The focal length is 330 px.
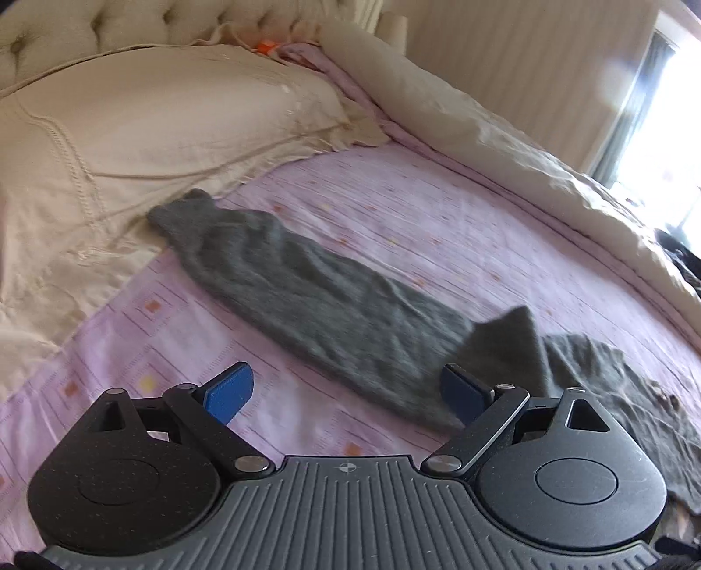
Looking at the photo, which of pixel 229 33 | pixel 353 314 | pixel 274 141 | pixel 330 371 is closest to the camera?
pixel 330 371

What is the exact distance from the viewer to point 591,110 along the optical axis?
131.5 centimetres

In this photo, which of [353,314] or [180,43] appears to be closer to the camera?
[353,314]

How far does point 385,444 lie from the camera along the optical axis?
0.177 meters

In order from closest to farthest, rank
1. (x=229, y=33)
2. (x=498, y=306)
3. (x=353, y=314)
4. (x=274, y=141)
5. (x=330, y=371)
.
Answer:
(x=330, y=371) → (x=353, y=314) → (x=498, y=306) → (x=274, y=141) → (x=229, y=33)

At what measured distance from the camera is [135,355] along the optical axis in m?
0.166

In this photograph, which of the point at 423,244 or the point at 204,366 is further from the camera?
the point at 423,244

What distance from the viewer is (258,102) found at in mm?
349

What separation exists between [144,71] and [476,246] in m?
0.477

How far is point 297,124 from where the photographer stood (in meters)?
0.436

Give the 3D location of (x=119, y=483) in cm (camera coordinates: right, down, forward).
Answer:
(-4.6, 3.8, 4.6)

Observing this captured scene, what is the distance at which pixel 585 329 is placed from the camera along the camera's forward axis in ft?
1.114

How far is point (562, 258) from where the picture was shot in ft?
1.598

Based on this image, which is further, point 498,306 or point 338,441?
point 498,306

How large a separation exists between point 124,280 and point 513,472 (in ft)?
0.828

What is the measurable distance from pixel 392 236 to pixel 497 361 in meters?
0.172

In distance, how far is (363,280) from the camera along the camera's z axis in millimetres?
266

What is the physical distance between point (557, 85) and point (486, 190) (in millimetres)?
1662

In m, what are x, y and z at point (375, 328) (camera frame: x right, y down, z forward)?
(0.020, 0.025, 0.233)

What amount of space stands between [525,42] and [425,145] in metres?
1.754

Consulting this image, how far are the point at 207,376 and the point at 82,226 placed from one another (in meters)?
0.163

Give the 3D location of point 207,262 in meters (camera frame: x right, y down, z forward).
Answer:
(-0.107, -0.024, 0.232)

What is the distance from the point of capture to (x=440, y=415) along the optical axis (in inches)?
7.64
